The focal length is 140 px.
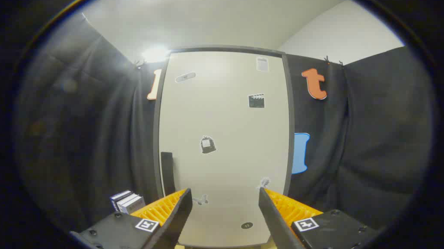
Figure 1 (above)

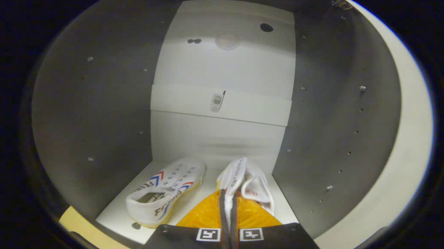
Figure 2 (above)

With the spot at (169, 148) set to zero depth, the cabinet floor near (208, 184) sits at -70 mm.
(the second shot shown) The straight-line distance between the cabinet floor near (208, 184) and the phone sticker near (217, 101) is 217 mm.
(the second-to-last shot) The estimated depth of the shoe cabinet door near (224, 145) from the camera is 345 mm.
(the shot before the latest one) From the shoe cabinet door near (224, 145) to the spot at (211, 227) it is 301 mm.
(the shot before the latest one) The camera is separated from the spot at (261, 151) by 343 mm.
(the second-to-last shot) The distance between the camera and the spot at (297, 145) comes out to 757 mm.
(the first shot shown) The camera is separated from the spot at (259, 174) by 338 mm.
